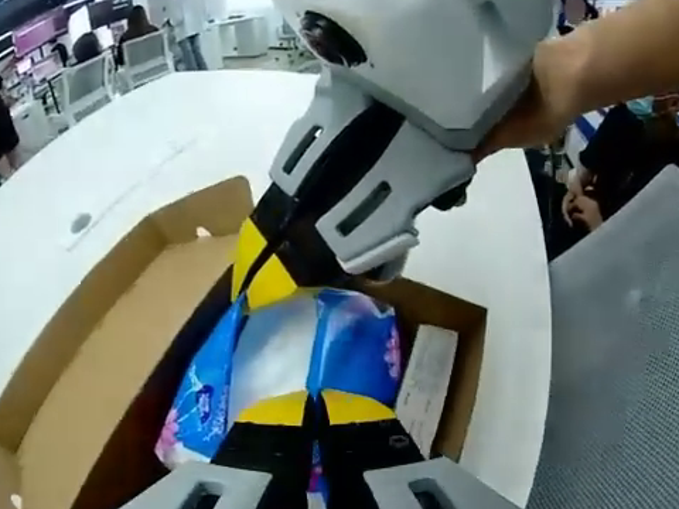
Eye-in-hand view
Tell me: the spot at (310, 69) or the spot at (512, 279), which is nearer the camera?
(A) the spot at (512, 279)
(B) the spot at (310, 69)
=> (A) the spot at (512, 279)
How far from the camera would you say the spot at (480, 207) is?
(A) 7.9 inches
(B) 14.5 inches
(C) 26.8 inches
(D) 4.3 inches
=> (B) 14.5 inches
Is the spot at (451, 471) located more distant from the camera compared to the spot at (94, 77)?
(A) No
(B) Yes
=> (A) No
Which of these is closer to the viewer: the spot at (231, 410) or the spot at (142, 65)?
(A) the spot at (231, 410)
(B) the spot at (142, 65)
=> (A) the spot at (231, 410)
